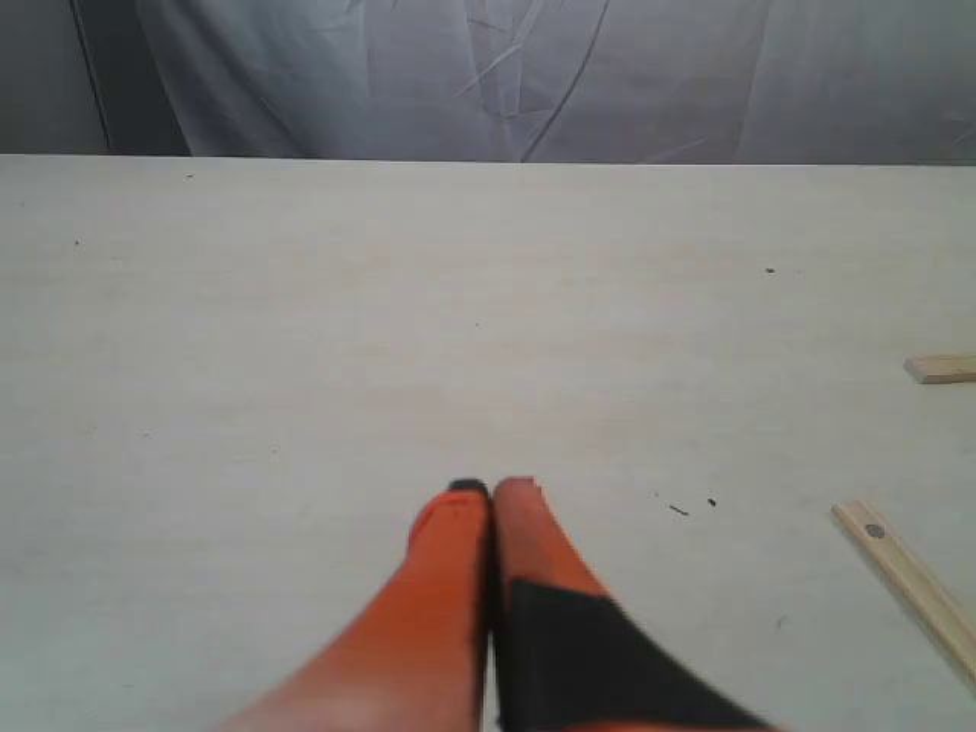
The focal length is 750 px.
TCP approach offset of the holed stick located at (x=909, y=583) (centimetres) = 16
jaw alignment to the holed stick located at (x=909, y=583) (centimetres) = right: 18, down: 14
L/R offset from the fingertips to the crosswise stick located at (x=943, y=368) (centimetres) = right: 26
